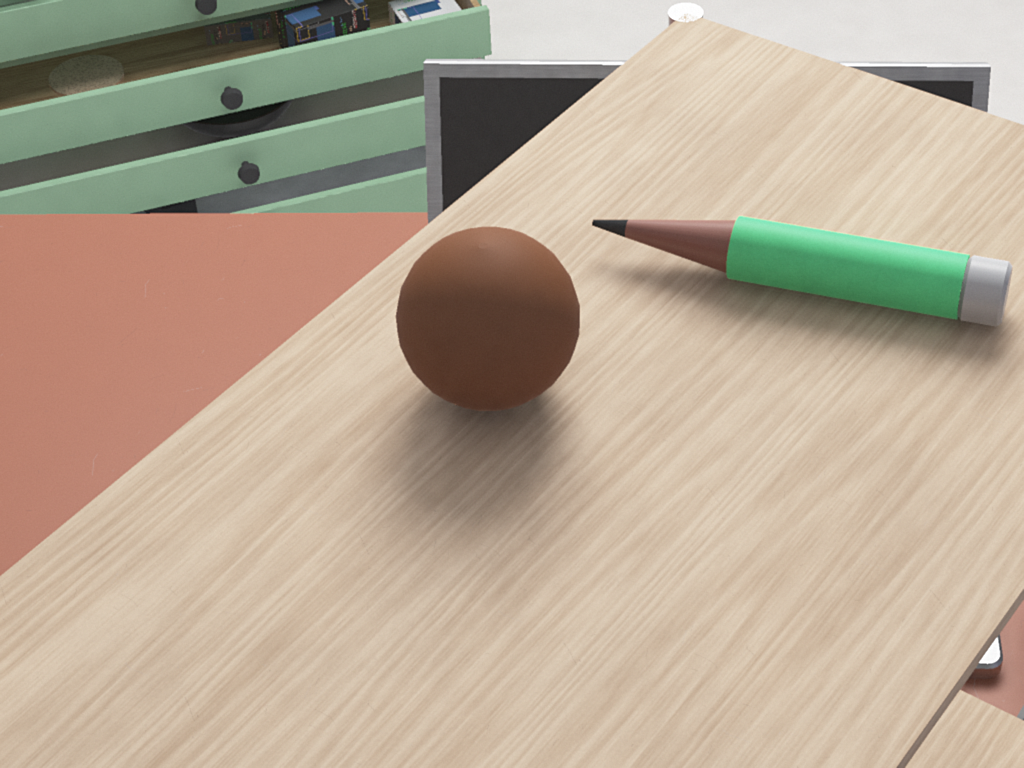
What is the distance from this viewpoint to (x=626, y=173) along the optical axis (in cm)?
52.8

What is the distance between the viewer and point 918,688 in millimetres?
392

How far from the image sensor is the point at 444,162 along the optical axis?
44.25 inches

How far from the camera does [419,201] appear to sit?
8.175 ft

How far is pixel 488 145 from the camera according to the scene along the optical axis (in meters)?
1.12

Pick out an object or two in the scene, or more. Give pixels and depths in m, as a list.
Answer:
- ball [488,318]: 0.430 m

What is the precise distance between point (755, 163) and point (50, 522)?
68.7 centimetres

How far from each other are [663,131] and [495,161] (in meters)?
0.58

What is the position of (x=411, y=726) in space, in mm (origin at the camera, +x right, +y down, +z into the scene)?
(-20, 69, 390)

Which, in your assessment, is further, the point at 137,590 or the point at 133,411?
the point at 133,411

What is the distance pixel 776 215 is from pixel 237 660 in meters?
0.19

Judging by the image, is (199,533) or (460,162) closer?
(199,533)

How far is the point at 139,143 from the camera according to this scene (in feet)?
8.23

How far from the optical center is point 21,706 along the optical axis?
39.9cm

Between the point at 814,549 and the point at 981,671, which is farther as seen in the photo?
the point at 981,671

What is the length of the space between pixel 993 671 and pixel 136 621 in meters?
0.67

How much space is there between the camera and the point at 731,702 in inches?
15.42

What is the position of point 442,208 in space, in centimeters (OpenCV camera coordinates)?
(-4.1, -10.3, 113.5)
